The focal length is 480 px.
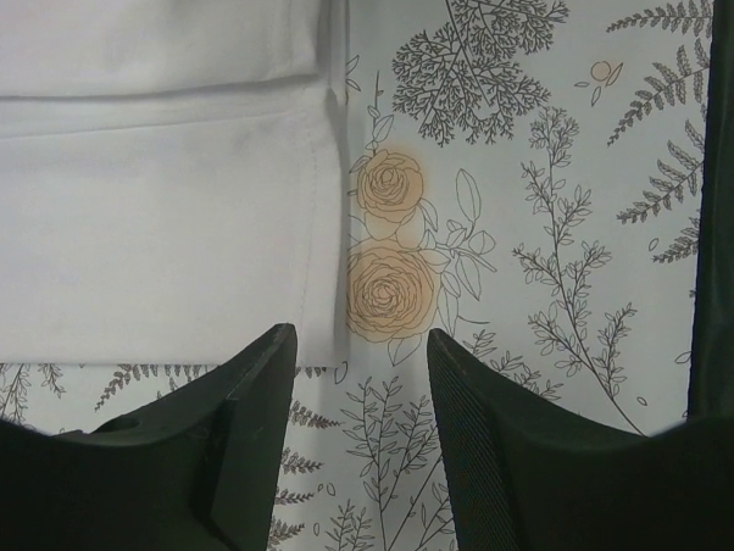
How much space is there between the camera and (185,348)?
0.19 meters

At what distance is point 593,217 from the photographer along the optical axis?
17.9 centimetres

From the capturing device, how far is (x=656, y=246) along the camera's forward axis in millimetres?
176

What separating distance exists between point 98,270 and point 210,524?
161 mm

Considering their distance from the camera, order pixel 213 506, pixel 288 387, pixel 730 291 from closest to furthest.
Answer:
pixel 213 506, pixel 288 387, pixel 730 291

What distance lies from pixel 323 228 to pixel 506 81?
9.0cm

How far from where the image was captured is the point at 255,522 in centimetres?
9.7

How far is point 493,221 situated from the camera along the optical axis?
182 millimetres

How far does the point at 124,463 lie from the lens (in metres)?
0.04

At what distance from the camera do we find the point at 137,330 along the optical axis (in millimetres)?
195

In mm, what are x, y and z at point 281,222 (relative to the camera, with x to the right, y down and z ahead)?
(-34, -21, 190)

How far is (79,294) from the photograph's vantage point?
0.20 metres

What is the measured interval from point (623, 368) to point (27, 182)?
253mm

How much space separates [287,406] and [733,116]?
0.19 meters

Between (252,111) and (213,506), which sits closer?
(213,506)

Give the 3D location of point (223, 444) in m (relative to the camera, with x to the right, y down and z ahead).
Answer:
(-0.023, 0.027, 0.075)

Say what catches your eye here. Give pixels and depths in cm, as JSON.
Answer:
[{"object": "white shirt", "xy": [153, 226], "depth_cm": 19.5}]

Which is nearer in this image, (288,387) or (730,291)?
(288,387)
